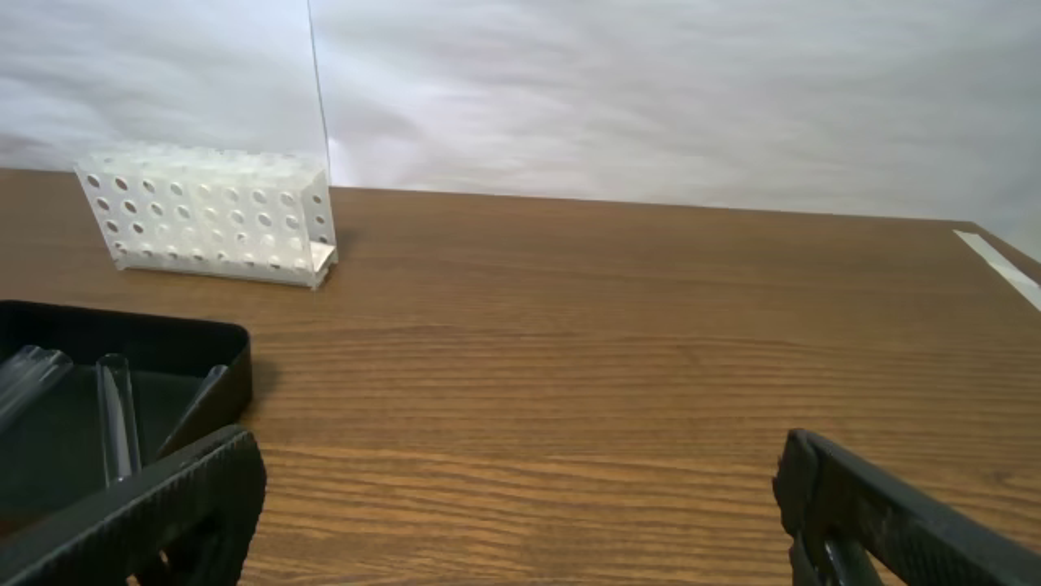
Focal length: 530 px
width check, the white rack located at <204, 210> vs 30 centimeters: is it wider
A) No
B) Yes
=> A) No
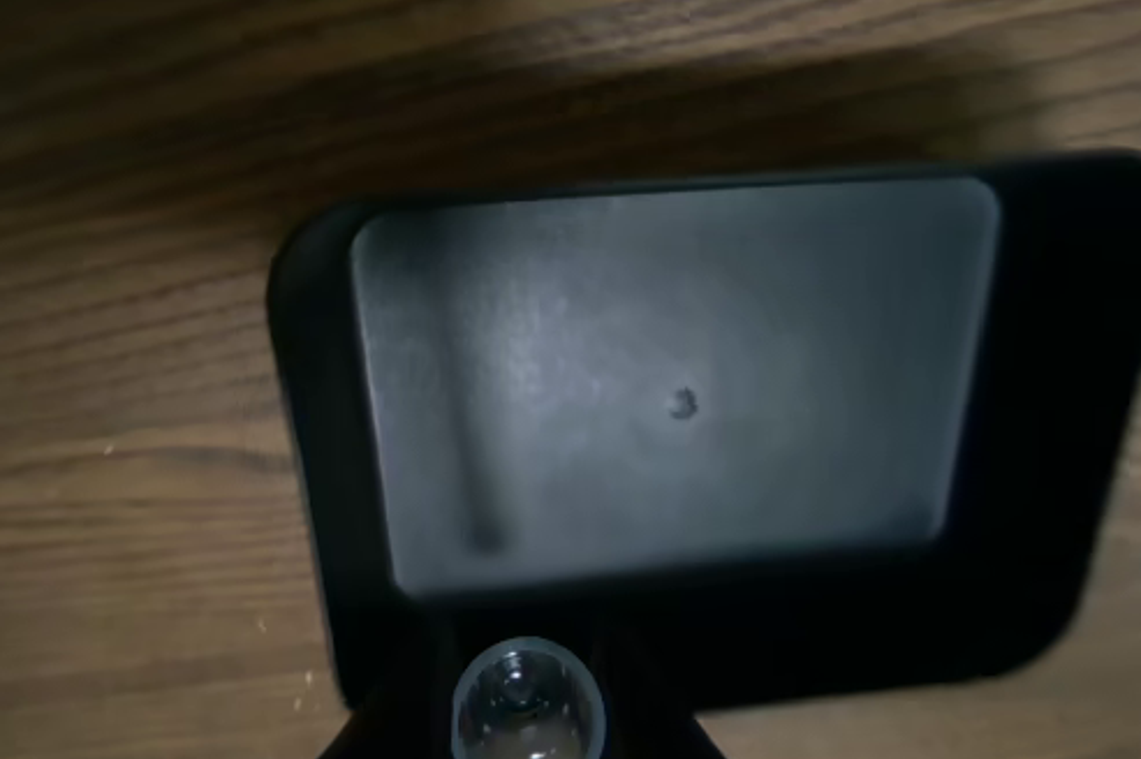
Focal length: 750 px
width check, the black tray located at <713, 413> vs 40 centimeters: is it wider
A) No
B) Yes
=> A) No
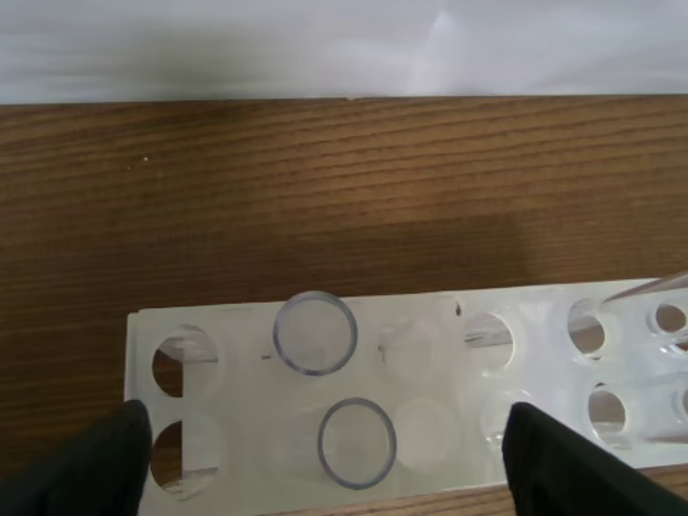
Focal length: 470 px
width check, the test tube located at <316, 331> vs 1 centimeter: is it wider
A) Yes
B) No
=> A) Yes
